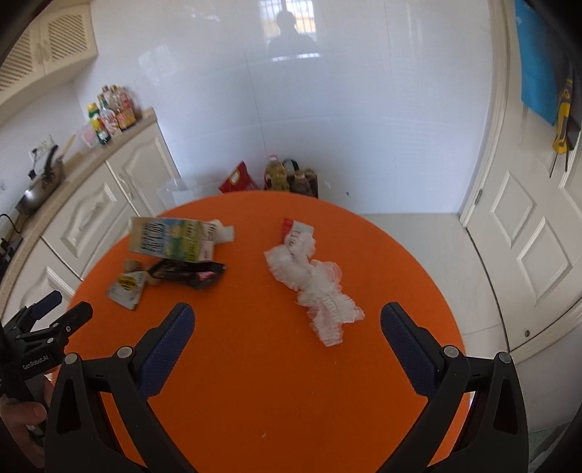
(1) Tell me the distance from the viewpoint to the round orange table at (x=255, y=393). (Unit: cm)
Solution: ~15.7 cm
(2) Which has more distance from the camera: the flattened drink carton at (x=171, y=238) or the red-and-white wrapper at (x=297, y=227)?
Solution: the red-and-white wrapper
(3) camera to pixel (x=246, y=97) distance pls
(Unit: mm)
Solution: ~839 mm
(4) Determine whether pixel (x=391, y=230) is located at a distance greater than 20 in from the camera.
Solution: yes
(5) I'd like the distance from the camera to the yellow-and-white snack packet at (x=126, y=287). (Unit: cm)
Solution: ~24.7 cm
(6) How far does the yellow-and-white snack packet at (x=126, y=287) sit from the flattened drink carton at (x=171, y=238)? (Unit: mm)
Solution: ~114 mm
